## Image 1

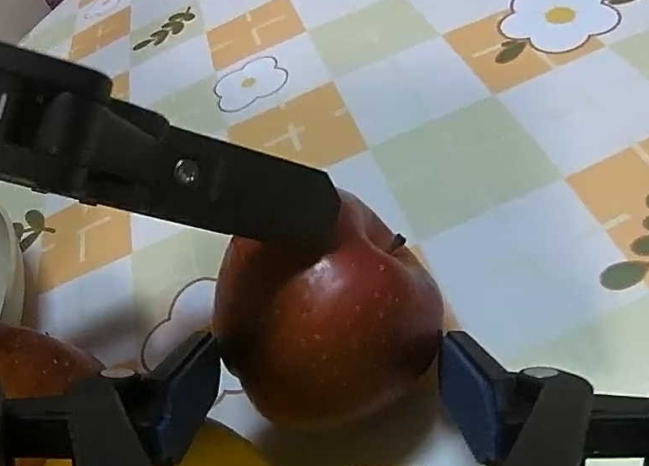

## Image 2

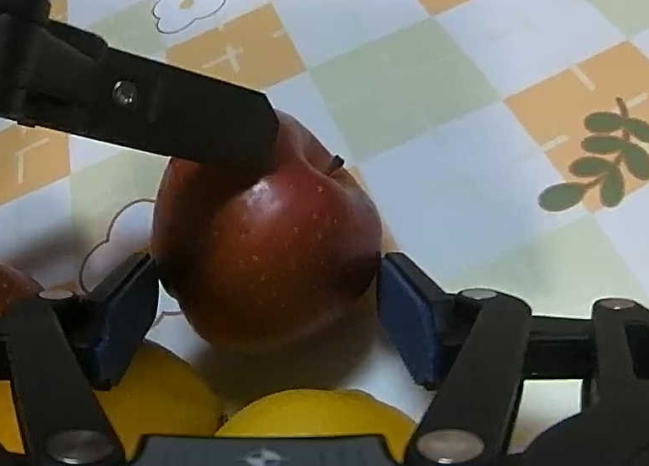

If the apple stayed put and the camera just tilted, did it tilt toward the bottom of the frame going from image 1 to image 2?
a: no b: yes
b
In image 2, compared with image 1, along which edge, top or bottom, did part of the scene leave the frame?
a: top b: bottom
a
